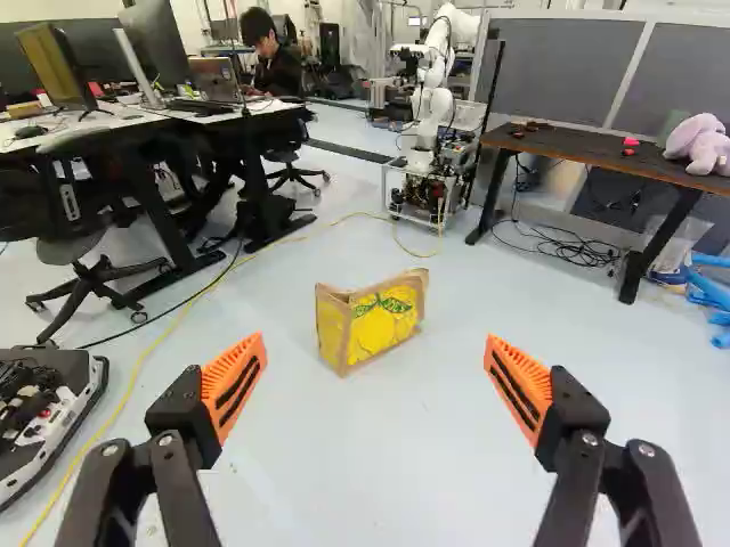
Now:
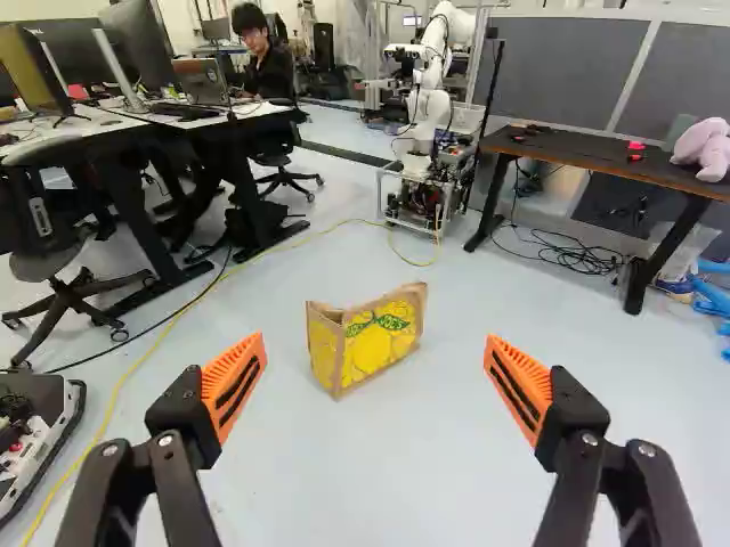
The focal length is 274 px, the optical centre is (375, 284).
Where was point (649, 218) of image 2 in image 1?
[643, 211]
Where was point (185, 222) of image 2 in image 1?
[198, 214]
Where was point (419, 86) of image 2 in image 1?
[422, 84]
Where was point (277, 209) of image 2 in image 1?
[286, 202]
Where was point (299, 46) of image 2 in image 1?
[306, 46]
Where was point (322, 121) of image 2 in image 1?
[328, 120]
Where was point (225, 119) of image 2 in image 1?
[239, 114]
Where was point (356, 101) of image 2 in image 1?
[361, 101]
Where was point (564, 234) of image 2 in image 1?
[562, 228]
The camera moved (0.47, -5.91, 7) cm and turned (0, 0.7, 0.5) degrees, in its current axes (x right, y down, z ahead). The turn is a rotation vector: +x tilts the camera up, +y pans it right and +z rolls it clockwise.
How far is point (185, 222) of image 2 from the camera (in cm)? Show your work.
Match in image 1: (198, 214)
Lens distortion: small
Without the rotation = (198, 214) rotated by (0, -0.7, -0.5) degrees = (193, 215)
Shift in x = 193 − 185 = 8 px, too small to triangulate
Estimated depth ≈ 183.4 cm
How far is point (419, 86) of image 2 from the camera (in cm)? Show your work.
Match in image 1: (422, 84)
Lens distortion: small
Without the rotation = (422, 84) rotated by (0, -0.7, -0.5) degrees = (417, 84)
Shift in x = 417 − 419 = -2 px, too small to triangulate
Estimated depth ≈ 129.3 cm
